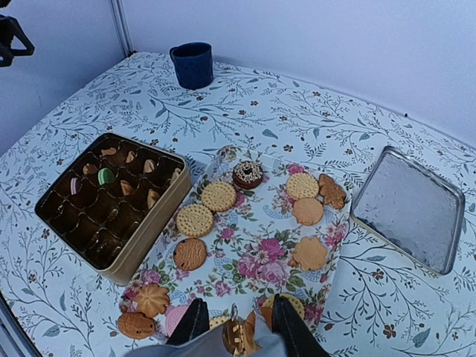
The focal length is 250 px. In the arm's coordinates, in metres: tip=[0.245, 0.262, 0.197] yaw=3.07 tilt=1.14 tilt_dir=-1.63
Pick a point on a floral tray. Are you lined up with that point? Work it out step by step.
Floral tray: at (256, 256)
Spot straight below the gripper: (249, 336)
Offset right in the image: about 0.012 m
Offset up in the image: about 0.096 m
Image right, in the arm's axes = (cos(yaw), sin(yaw)) = (cos(3.07), sin(3.07)) = (-0.997, 0.072)
Image up, in the arm's axes = (-sin(yaw), cos(yaw)) = (-0.072, -0.997)
Move = offset right * image right + offset up * image up = 0.012 * (-0.997, 0.072) + 0.096 * (-0.072, -0.997) = (-0.019, -0.095) m
Goal = tip + move = (0.245, 0.262) + (-0.019, -0.095) = (0.226, 0.167) m
Distance to move = sqrt((-0.019)^2 + (-0.095)^2) = 0.097 m
Lined up (within 0.02 m)? 0.097 >= 0.02, so no
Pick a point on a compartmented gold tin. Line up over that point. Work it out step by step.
Compartmented gold tin: at (149, 245)
Spot straight below the gripper: (249, 336)
Offset right in the image: about -0.119 m
Offset up in the image: about 0.106 m
Image right, in the arm's axes = (cos(yaw), sin(yaw)) = (cos(3.07), sin(3.07)) = (-0.997, 0.072)
Image up, in the arm's axes = (-sin(yaw), cos(yaw)) = (-0.072, -0.997)
Move = offset right * image right + offset up * image up = -0.119 * (-0.997, 0.072) + 0.106 * (-0.072, -0.997) = (0.111, -0.114) m
Goal = tip + move = (0.245, 0.262) + (0.111, -0.114) = (0.356, 0.148) m
Distance to move = sqrt(0.111^2 + (-0.114)^2) = 0.159 m
Lined up to begin with (within 0.02 m)? 0.159 >= 0.02, so no
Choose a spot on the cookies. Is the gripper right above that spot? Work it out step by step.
Cookies: at (195, 220)
Spot straight below the gripper: (249, 336)
Offset right in the image: about -0.062 m
Offset up in the image: about 0.142 m
Image right, in the arm's axes = (cos(yaw), sin(yaw)) = (cos(3.07), sin(3.07)) = (-0.997, 0.072)
Image up, in the arm's axes = (-sin(yaw), cos(yaw)) = (-0.072, -0.997)
Move = offset right * image right + offset up * image up = -0.062 * (-0.997, 0.072) + 0.142 * (-0.072, -0.997) = (0.052, -0.146) m
Goal = tip + move = (0.245, 0.262) + (0.052, -0.146) = (0.297, 0.116) m
Distance to move = sqrt(0.052^2 + (-0.146)^2) = 0.155 m
Lined up (within 0.02 m)? 0.155 >= 0.02, so no
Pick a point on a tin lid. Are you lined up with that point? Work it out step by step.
Tin lid: at (409, 208)
Spot straight below the gripper: (249, 336)
Offset right in the image: about 0.253 m
Offset up in the image: about 0.149 m
Image right, in the arm's axes = (cos(yaw), sin(yaw)) = (cos(3.07), sin(3.07)) = (-0.997, 0.072)
Image up, in the arm's axes = (-sin(yaw), cos(yaw)) = (-0.072, -0.997)
Move = offset right * image right + offset up * image up = 0.253 * (-0.997, 0.072) + 0.149 * (-0.072, -0.997) = (-0.263, -0.130) m
Goal = tip + move = (0.245, 0.262) + (-0.263, -0.130) = (-0.018, 0.132) m
Distance to move = sqrt((-0.263)^2 + (-0.130)^2) = 0.293 m
Lined up (within 0.02 m)? 0.293 >= 0.02, so no
